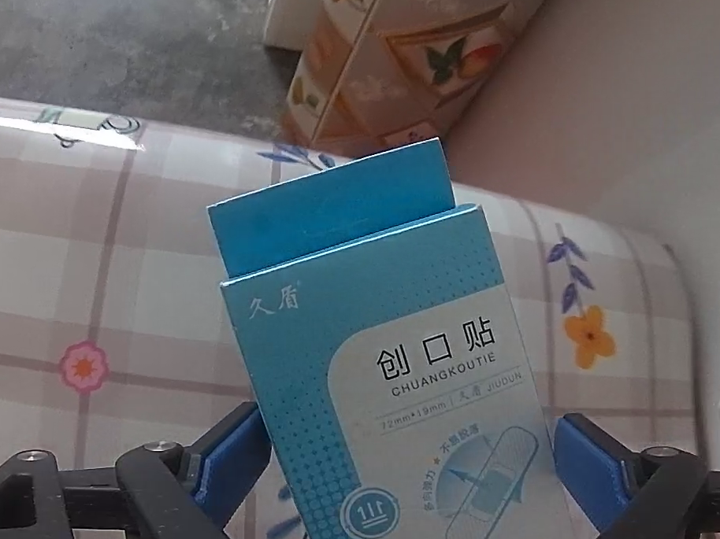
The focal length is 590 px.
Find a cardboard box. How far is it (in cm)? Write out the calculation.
Pixel: (370, 308)
Endpoints: (269, 430), (525, 353)
Size in pixels = √((525 − 269)² + (430 − 353)²) = 267 px
Real size ≈ 6.1 cm
Depth = focal length × real size / size in pixels = 590 × 6.1 / 267 = 13.5 cm
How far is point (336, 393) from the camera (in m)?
0.12
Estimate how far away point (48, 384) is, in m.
0.20
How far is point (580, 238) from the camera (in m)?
0.33
